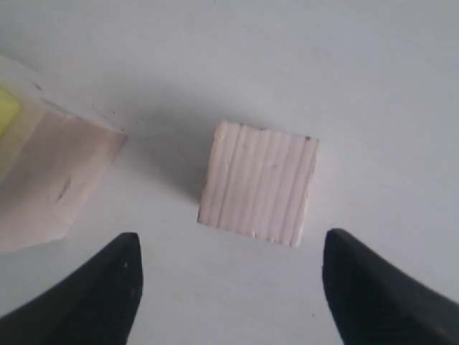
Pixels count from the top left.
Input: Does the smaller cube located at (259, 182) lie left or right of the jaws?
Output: Right.
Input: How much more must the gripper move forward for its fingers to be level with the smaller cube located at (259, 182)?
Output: 0.046 meters.
